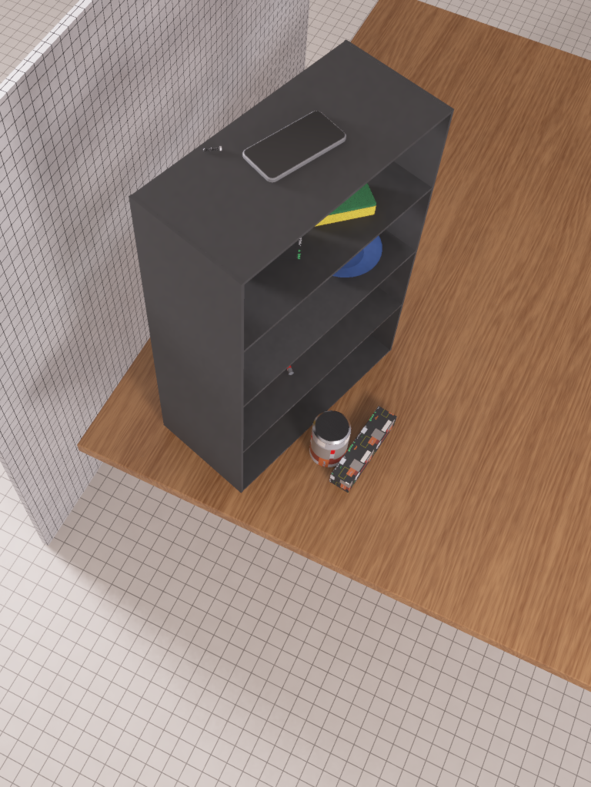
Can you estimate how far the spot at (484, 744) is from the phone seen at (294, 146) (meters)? 1.72
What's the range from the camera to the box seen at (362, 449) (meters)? 1.83
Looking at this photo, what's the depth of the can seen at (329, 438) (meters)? 1.76
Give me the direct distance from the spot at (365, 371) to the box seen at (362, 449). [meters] 0.20
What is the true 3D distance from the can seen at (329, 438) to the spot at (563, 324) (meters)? 0.65
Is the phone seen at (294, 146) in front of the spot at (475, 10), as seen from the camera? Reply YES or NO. YES
